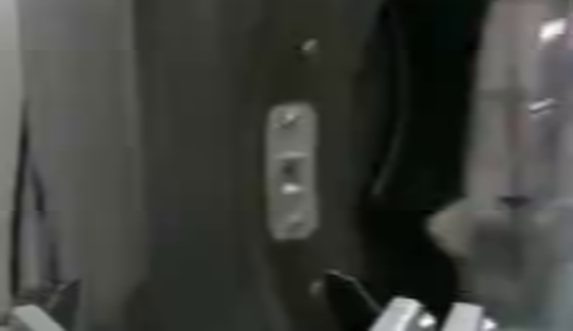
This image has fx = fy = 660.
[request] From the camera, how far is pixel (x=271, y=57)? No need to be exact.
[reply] roughly 40 cm
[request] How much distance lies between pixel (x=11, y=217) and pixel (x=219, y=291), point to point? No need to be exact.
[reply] roughly 74 cm
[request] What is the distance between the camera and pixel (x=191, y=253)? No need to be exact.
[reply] roughly 41 cm
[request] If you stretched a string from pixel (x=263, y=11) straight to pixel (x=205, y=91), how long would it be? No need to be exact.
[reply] roughly 6 cm
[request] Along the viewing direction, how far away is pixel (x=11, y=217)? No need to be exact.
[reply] roughly 103 cm
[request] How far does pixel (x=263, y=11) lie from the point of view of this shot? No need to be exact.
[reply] roughly 39 cm
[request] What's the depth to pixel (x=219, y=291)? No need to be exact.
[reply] roughly 41 cm
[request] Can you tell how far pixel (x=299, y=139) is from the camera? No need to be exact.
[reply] roughly 42 cm
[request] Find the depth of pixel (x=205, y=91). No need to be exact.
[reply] roughly 39 cm
